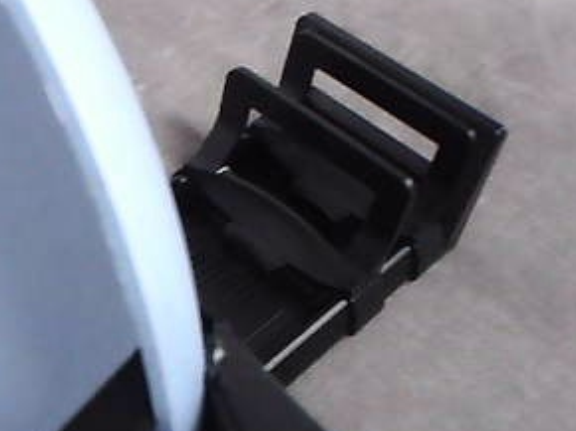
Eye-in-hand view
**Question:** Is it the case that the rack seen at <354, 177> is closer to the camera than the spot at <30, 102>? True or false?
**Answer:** False.

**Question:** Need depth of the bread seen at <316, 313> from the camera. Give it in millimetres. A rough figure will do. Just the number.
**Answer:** No bread in view.

